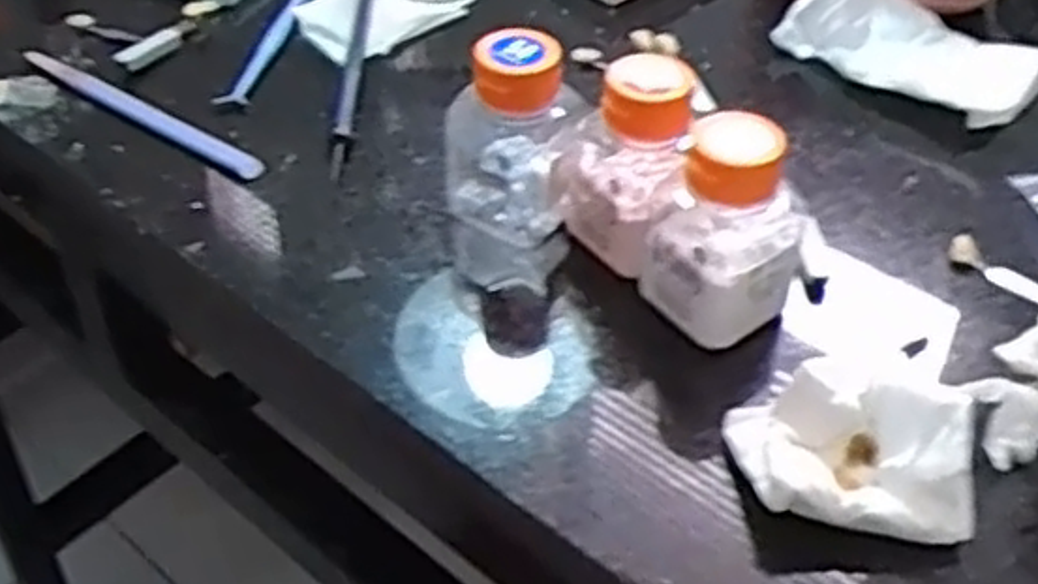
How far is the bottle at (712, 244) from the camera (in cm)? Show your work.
Edge pixels: (776, 122), (689, 337)
Actual size: about 7.5 cm
Size in pixels = sqrt((776 - 689)^2 + (337 - 122)^2) = 232 px
Focal length: about 1190 px
Distance from the camera = focal length * actual size / size in pixels = 1190 * 7.5 / 232 = 38.5 cm
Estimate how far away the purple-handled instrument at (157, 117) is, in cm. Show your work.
Edge pixels: (22, 55), (261, 175)
Actual size: about 11.4 cm
Size in pixels = sqrt((261 - 22)^2 + (175 - 55)^2) = 267 px
Distance from the camera = focal length * actual size / size in pixels = 1190 * 11.4 / 267 = 50.8 cm
